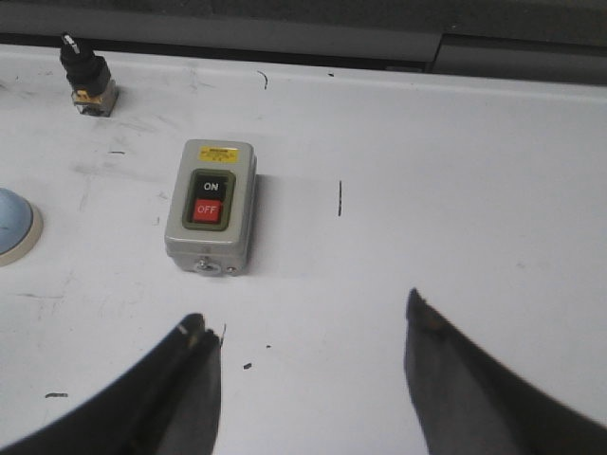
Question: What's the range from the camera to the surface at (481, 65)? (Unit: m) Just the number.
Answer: 0.490

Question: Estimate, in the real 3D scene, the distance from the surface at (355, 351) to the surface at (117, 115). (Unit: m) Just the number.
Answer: 0.311

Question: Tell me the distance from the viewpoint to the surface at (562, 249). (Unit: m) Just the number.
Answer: 0.392

